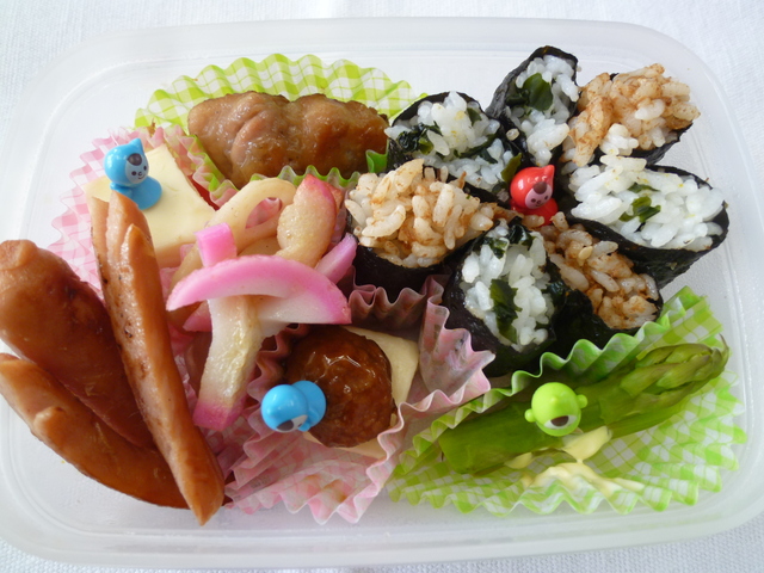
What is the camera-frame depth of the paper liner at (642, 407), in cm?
15.0
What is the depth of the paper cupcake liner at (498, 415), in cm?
15.0
